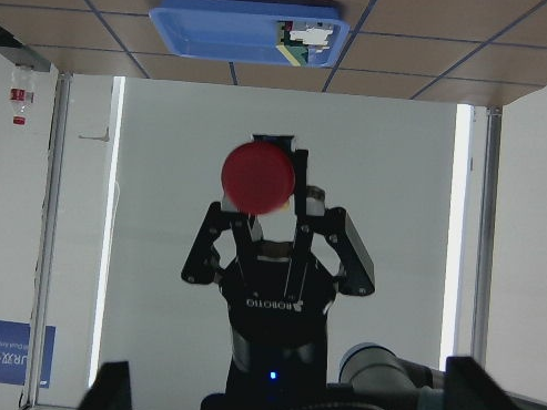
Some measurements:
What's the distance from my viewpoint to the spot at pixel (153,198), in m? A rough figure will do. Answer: Measured from the camera, the spot at pixel (153,198) is 2.53 m away.
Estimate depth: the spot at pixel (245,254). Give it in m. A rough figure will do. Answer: Along the camera's viewing axis, the spot at pixel (245,254) is 0.39 m out.
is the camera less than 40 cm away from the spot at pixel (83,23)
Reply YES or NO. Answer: NO.
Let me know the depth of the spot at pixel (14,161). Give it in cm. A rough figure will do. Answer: From the lens, the spot at pixel (14,161) is about 245 cm away.
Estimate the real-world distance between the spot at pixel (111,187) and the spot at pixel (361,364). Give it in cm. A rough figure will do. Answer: As the crow flies, the spot at pixel (111,187) to the spot at pixel (361,364) is 219 cm.
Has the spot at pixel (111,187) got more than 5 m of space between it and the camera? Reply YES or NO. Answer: NO.
